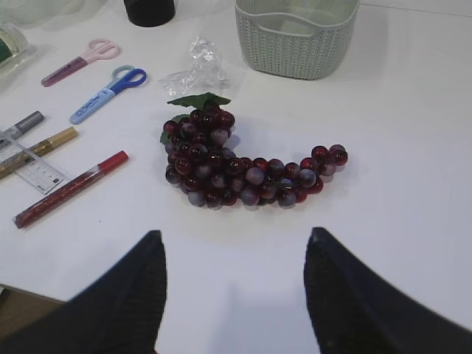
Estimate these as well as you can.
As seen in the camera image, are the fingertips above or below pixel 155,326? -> In the camera image, the fingertips are above pixel 155,326.
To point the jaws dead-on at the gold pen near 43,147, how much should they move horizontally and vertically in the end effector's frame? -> The gripper should go 0.217m to the left and 0.087m down.
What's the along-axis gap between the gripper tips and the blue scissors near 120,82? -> I'd say 0.402m.
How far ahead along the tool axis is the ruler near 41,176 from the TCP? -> 0.267m more.
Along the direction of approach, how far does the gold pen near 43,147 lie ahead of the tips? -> Approximately 0.300m.
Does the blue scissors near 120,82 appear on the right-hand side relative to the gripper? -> No.
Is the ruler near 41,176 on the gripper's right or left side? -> Pretty sure it's left.
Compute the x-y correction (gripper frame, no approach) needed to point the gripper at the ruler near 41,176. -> In the end effector's frame, pointing the fingers straight at the ruler near 41,176 calls for a shift of 0.208m to the left and 0.108m down.
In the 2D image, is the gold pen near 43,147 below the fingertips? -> No.
